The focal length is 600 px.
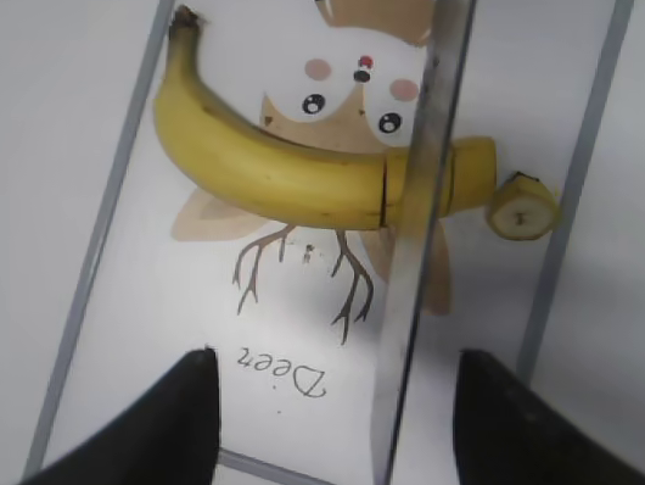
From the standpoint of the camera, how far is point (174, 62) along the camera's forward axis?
0.854ft

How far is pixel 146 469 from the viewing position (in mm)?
81

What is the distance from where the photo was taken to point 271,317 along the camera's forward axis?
28.3cm

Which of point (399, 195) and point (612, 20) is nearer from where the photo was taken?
point (399, 195)

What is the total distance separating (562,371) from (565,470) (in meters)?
0.216

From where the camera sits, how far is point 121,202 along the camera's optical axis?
28.8cm

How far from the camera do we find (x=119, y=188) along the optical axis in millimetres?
288

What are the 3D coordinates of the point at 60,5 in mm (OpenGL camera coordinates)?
(-127, 115, -291)

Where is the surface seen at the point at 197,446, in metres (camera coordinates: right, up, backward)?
(-0.022, -0.035, -0.104)

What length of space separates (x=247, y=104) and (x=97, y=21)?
86 mm

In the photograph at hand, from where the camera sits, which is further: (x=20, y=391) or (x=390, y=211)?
(x=20, y=391)

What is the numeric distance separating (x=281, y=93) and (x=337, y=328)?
11.2cm

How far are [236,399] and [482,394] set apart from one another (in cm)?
20.3

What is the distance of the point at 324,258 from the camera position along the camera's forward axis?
0.279 metres

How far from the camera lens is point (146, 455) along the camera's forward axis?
8.2cm

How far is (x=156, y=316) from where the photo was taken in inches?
11.34

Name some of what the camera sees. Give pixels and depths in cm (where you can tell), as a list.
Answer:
- banana (273, 168): 24.5 cm
- blade (425, 206)
